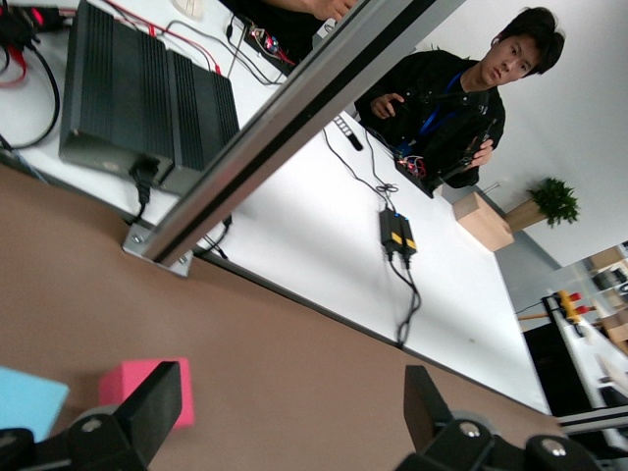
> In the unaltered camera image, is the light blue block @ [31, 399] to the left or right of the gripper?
left
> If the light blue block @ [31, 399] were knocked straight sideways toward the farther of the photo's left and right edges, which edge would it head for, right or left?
right
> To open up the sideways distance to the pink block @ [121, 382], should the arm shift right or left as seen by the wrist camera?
right
